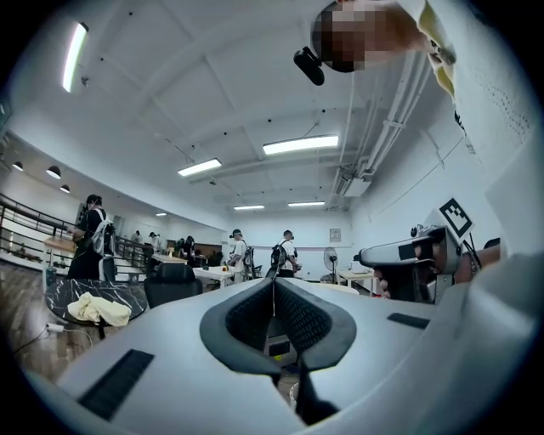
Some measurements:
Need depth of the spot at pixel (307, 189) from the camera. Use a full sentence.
The spot at pixel (307, 189) is at a depth of 198.4in.
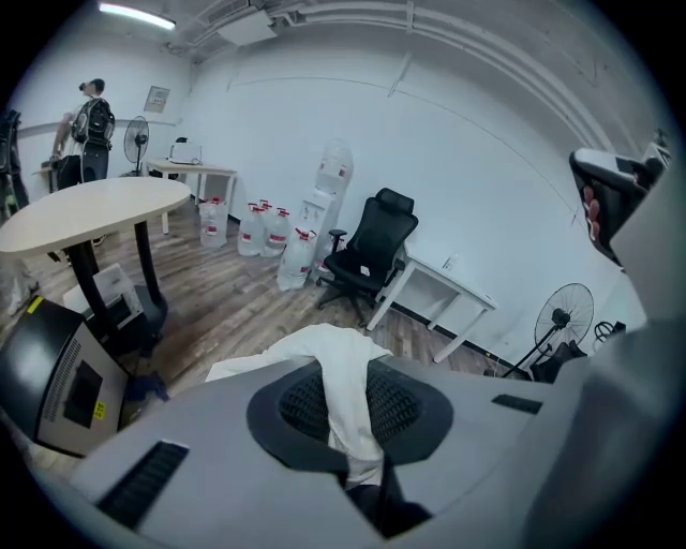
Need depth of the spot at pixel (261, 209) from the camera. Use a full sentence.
The spot at pixel (261, 209) is at a depth of 63.4in.
